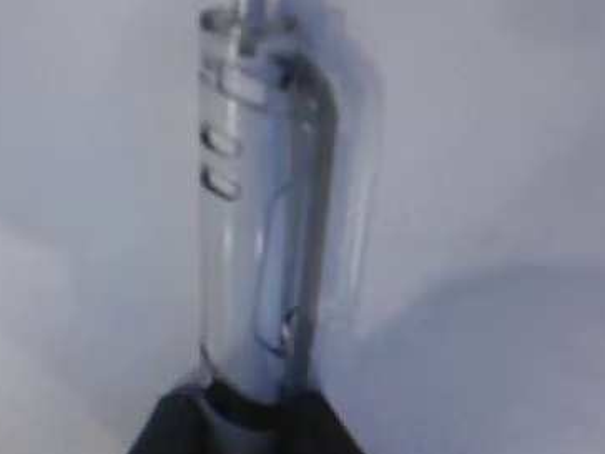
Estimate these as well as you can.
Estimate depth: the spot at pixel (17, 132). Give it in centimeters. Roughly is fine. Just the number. 10
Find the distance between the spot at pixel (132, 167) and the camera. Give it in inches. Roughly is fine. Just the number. 4
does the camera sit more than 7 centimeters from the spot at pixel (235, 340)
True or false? True
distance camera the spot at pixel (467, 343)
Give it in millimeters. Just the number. 110
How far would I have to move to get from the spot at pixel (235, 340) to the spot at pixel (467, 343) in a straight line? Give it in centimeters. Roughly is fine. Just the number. 3
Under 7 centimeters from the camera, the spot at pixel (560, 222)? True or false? False
